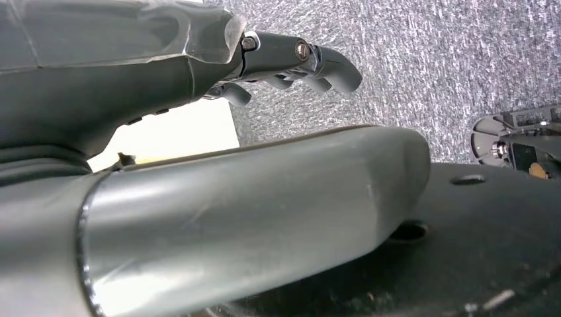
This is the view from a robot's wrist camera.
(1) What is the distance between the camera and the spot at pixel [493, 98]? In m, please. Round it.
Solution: 0.57 meters
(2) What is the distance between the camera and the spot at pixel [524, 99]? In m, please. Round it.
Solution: 0.53 meters
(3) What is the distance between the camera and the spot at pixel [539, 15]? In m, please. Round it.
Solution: 0.49 meters
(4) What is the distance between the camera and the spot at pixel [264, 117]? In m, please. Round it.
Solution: 1.17 meters
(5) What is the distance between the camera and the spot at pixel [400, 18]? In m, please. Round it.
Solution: 0.68 meters
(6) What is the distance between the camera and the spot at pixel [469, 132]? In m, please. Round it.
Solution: 0.62 meters
